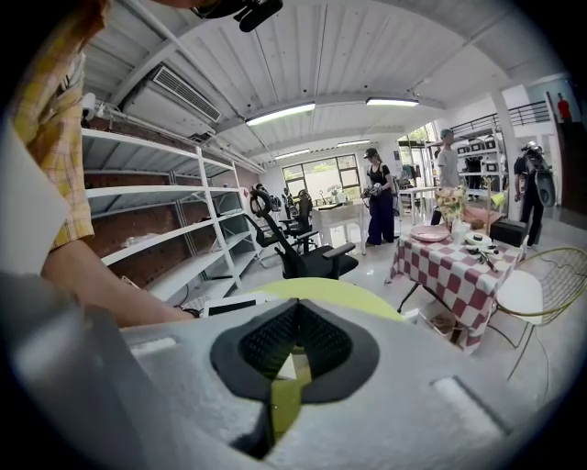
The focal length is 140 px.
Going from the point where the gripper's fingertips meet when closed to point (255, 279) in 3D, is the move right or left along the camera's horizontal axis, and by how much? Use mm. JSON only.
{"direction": "left", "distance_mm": 625}

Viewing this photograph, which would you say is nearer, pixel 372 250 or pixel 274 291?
pixel 274 291

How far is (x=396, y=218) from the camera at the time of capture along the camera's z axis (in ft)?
10.329

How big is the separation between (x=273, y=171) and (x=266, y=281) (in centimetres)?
418.8

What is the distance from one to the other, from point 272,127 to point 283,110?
1315 millimetres

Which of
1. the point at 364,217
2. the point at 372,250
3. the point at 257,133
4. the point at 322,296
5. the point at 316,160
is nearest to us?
the point at 322,296

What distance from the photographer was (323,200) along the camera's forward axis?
5061mm

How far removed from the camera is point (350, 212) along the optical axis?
181.3 cm

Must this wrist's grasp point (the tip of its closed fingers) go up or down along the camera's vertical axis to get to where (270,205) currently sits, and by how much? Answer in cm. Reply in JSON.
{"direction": "up", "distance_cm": 22.0}

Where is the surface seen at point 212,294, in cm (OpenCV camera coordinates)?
(-105.0, 79.1, 151.6)

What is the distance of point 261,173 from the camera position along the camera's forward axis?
4.940 m

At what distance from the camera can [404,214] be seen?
343.7 centimetres

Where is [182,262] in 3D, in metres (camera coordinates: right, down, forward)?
(-1.579, 0.431, 1.619)

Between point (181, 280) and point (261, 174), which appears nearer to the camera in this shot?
point (181, 280)

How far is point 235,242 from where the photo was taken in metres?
2.090

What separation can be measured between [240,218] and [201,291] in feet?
5.112

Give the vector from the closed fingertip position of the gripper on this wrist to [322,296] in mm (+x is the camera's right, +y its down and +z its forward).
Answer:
(89, 148, 300)

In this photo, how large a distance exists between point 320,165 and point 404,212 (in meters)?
3.223

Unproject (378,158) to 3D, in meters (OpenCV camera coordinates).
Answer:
(1.276, -1.130, 1.841)

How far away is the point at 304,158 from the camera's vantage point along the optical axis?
187.62 inches

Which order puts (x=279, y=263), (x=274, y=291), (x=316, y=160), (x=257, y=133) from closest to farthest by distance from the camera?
1. (x=274, y=291)
2. (x=279, y=263)
3. (x=257, y=133)
4. (x=316, y=160)

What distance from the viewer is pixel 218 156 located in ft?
9.533

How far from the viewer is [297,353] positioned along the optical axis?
0.244m

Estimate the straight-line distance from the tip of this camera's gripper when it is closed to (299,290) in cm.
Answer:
38.4

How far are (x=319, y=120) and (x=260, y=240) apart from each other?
129.66 inches

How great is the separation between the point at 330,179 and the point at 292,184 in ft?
4.706
